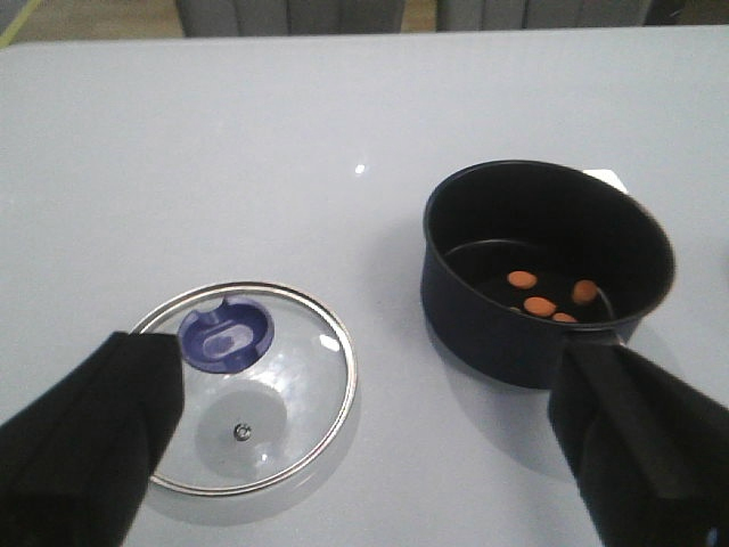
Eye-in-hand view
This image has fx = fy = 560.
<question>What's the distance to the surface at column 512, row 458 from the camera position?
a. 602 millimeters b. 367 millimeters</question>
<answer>b</answer>
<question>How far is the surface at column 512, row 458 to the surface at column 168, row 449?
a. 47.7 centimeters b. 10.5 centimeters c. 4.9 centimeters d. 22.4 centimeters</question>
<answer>d</answer>
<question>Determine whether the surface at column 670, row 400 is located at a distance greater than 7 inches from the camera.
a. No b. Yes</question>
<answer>a</answer>
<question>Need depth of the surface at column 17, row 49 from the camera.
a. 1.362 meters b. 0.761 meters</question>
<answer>b</answer>
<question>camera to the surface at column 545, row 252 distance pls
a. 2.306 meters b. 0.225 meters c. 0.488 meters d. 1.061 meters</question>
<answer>c</answer>
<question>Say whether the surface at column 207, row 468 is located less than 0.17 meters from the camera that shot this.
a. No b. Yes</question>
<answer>a</answer>
